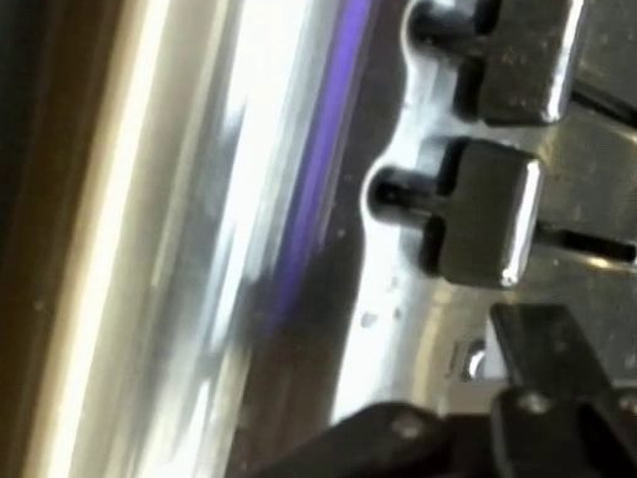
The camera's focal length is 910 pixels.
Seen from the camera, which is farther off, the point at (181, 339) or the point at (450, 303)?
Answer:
I think the point at (450, 303).
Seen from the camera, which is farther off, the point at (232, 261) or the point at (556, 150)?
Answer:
I think the point at (556, 150).
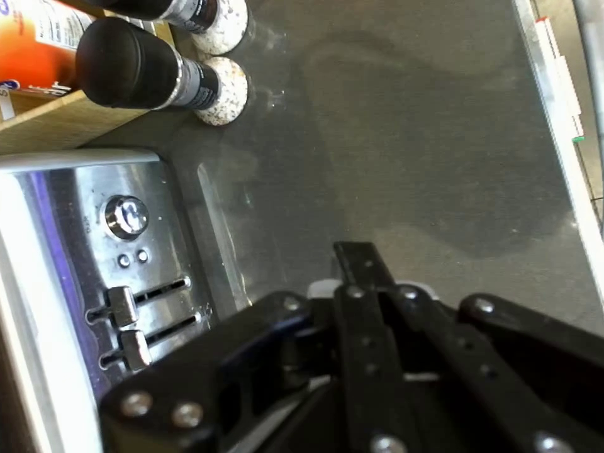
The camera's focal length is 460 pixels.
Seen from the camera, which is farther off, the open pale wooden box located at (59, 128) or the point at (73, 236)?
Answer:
I think the open pale wooden box located at (59, 128).
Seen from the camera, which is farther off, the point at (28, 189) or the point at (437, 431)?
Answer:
I think the point at (28, 189).
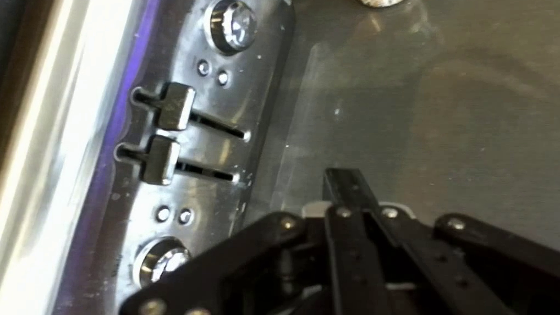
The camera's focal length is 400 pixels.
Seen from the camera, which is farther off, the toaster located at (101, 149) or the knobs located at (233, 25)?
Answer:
I think the knobs.
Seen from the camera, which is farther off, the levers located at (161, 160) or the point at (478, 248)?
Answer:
I think the levers located at (161, 160).
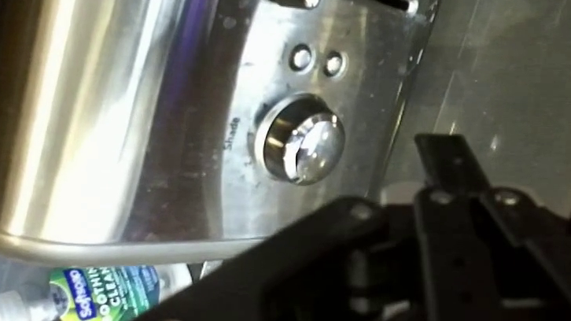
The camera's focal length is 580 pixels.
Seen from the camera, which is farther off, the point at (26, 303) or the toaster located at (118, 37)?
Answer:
I think the point at (26, 303).
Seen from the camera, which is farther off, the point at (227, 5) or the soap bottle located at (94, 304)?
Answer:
I think the soap bottle located at (94, 304).
